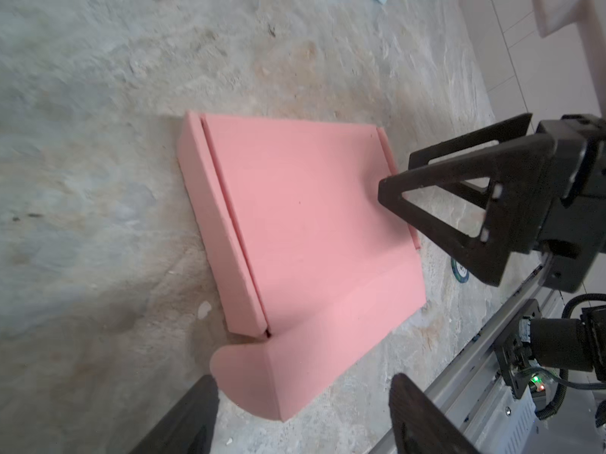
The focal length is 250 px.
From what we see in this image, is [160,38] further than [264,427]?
Yes

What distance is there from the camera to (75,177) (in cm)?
12.2

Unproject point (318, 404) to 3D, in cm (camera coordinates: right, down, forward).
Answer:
(1.1, 11.2, 16.5)

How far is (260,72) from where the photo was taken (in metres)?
0.208

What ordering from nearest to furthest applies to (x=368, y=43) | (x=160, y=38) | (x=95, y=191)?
(x=95, y=191) < (x=160, y=38) < (x=368, y=43)

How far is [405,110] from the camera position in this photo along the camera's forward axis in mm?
338

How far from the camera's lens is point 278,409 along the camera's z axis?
4.23 inches

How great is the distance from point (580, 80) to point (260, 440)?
809 millimetres

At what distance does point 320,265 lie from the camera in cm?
14.0

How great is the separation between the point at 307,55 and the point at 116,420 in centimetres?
28.3

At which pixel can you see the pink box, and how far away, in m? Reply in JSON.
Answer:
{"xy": [306, 220], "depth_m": 0.142}

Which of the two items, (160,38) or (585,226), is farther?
(160,38)

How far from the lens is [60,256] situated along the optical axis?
0.112 meters

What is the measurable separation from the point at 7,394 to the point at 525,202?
223 millimetres

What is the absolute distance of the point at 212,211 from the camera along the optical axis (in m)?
0.124

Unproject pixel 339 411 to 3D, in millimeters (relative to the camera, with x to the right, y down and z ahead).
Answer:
(26, 123, 173)

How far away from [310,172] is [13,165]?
0.136 metres

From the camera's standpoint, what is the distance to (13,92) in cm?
11.8
